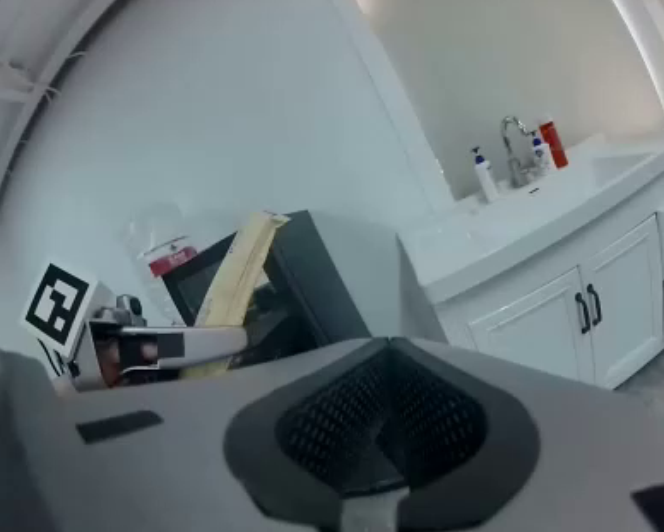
(1) From this vantage point, how far off is the held tube at (x=242, y=266)?
(A) 0.054 metres
(B) 0.114 metres
(C) 0.517 metres
(D) 0.243 metres
Solution: (D) 0.243 metres
(2) From this vantage point, how far off is the spot at pixel (x=209, y=168)?
(A) 4.187 metres
(B) 1.041 metres
(C) 2.087 metres
Solution: (B) 1.041 metres
(3) From this vantage point, how far off is the spot at pixel (x=302, y=171)?
(A) 0.500 metres
(B) 0.138 metres
(C) 0.262 metres
(D) 0.952 metres
Solution: (D) 0.952 metres
